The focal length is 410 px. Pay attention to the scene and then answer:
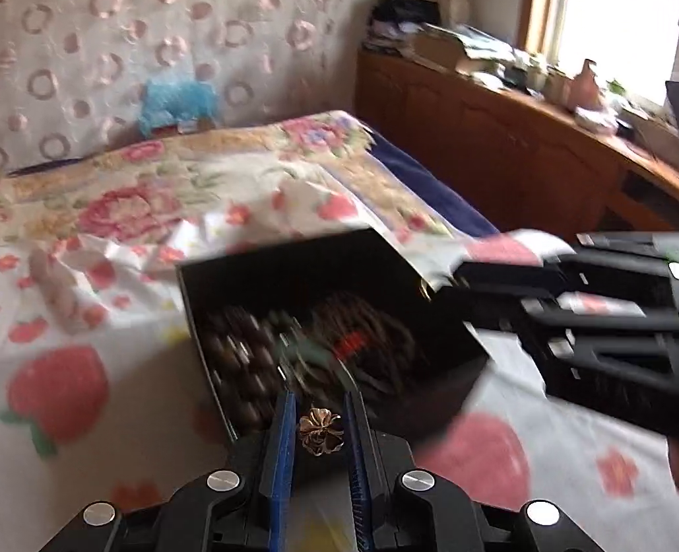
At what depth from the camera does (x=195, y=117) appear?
1.65 meters

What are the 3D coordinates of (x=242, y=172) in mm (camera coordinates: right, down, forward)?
(-264, -288, 1071)

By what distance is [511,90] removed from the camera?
1.44 m

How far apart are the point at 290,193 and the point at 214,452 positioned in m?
0.69

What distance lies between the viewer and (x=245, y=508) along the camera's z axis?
69 millimetres

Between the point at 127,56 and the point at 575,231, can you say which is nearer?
the point at 575,231

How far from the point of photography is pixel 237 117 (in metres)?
1.90

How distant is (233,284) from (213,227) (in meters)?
0.64

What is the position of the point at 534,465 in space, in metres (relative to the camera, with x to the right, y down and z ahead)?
(0.115, 0.107, 0.197)

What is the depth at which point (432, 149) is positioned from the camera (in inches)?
69.07

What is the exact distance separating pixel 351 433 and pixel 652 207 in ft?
4.34

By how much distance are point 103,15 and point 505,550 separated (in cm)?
201.5

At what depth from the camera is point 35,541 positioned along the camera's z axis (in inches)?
4.97

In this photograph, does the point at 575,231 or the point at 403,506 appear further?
the point at 575,231

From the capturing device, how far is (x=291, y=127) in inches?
51.44

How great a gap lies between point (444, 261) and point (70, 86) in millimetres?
1867

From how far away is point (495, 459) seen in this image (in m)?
0.20

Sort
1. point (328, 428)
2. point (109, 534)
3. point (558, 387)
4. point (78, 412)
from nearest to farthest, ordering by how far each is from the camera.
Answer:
point (109, 534), point (558, 387), point (328, 428), point (78, 412)

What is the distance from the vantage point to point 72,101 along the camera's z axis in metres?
1.43

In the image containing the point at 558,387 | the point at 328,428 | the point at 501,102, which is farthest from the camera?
the point at 501,102

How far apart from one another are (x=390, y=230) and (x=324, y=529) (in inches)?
31.08

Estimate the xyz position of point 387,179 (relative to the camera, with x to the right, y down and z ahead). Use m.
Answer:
(0.135, -0.270, 1.107)

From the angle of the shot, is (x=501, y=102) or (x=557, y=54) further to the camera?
(x=557, y=54)
